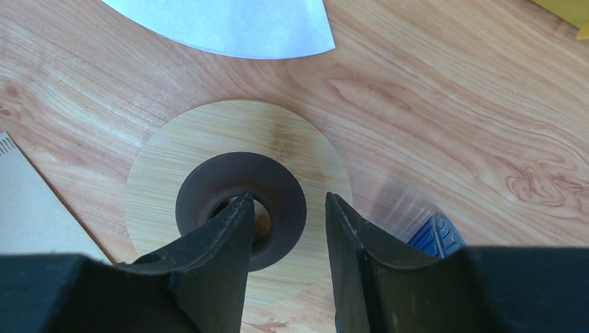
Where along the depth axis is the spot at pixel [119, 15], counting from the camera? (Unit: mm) 141 mm
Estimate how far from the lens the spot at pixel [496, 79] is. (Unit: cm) 17.0 cm
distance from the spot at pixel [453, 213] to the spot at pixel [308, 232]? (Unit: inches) 3.7 in
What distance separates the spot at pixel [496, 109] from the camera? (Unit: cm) 17.5 cm
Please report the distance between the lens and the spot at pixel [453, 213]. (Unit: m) 0.191 m
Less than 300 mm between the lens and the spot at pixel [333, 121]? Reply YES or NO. YES
